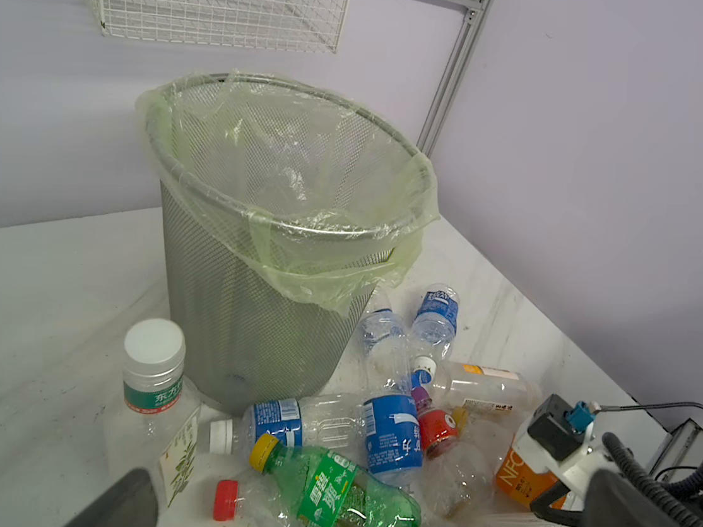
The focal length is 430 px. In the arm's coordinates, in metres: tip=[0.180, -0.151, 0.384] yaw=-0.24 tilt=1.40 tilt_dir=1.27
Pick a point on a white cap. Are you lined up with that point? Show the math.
White cap: pixel (219, 428)
Where the gripper would land, going straight down: below the image
Gap right in the image ≈ -0.055 m
Gap up in the image ≈ 0.200 m
Image right, in the arm's axes = (cos(yaw), sin(yaw)) = (cos(-0.24), sin(-0.24)) = (0.971, -0.238)
Image up, in the arm's axes = (-sin(yaw), cos(yaw)) = (0.238, 0.971)
Move = gap right × image right + gap up × image up = -0.055 × (0.971, -0.238) + 0.200 × (0.238, 0.971) = (-0.006, 0.207) m
Target = tip + move = (0.180, -0.151) + (-0.006, 0.207) = (0.174, 0.056) m
Distance to move = √((-0.006)² + 0.207²) = 0.207 m
Lined up (within 0.02 m)? 0.207 ≥ 0.02, so no
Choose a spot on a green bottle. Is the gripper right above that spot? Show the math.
Green bottle: pixel (349, 507)
Where the gripper would land, going straight down: below the image
Gap right in the image ≈ 0.071 m
Gap up in the image ≈ 0.126 m
Image right, in the arm's axes = (cos(yaw), sin(yaw)) = (cos(-0.24), sin(-0.24)) = (0.971, -0.238)
Image up, in the arm's axes = (-sin(yaw), cos(yaw)) = (0.238, 0.971)
Move = gap right × image right + gap up × image up = 0.071 × (0.971, -0.238) + 0.126 × (0.238, 0.971) = (0.099, 0.105) m
Target = tip + move = (0.180, -0.151) + (0.099, 0.105) = (0.279, -0.046) m
Distance to move = √(0.099² + 0.105²) = 0.144 m
Lined up (within 0.02 m)? 0.144 ≥ 0.02, so no
